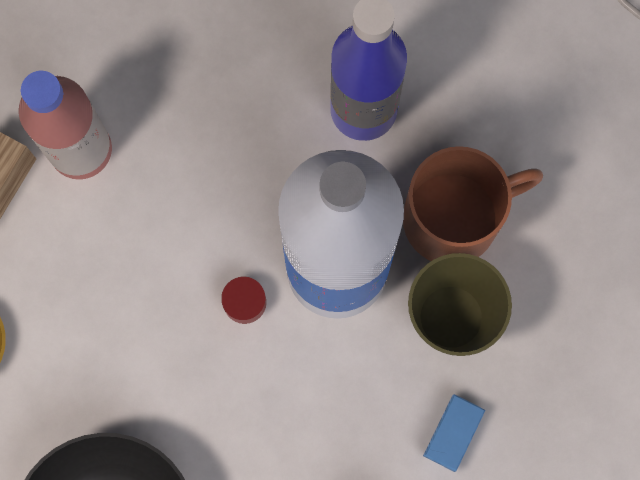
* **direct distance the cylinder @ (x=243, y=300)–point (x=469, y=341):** 0.197 metres
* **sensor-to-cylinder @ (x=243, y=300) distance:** 1.142 metres
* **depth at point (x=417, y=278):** 1.088 metres
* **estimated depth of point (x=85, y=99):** 1.072 metres
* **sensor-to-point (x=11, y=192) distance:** 1.171 metres
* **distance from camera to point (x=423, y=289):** 1.127 metres
